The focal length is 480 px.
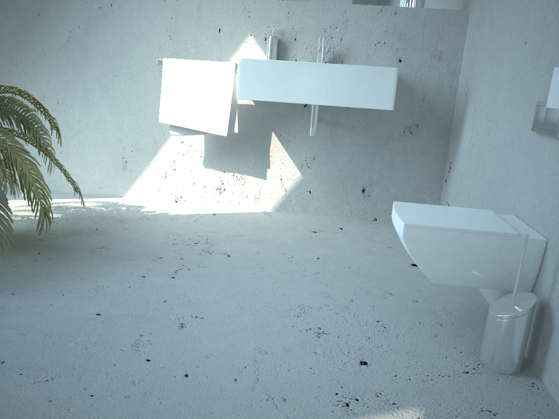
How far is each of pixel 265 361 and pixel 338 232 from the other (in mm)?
1360

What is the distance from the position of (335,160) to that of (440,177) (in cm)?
63

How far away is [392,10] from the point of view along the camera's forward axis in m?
2.66

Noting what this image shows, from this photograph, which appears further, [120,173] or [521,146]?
[120,173]

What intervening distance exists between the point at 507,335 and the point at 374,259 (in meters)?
0.94

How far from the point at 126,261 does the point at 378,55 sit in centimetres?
175

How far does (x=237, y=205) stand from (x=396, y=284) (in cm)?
130

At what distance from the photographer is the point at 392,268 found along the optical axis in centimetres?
223

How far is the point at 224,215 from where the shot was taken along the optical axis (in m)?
2.88

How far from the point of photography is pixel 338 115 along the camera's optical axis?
2835 mm

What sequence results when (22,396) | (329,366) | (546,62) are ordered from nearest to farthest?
1. (22,396)
2. (329,366)
3. (546,62)

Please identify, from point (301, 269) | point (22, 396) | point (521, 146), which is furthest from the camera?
point (301, 269)

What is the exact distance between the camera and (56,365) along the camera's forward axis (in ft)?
4.43

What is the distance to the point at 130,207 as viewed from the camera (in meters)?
2.90

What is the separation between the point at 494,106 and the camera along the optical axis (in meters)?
2.07

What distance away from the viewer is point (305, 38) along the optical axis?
2746 millimetres

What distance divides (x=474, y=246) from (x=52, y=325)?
1.36 metres

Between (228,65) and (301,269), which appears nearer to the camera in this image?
(301,269)

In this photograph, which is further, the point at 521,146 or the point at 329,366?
the point at 521,146

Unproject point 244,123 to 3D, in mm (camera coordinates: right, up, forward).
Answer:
(-212, 516, 2908)

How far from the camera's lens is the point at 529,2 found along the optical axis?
1798mm

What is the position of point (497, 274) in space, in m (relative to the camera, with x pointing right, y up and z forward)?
(0.69, -0.21, 1.53)

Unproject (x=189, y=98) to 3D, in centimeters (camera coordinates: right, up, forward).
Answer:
(-50, 62, 270)
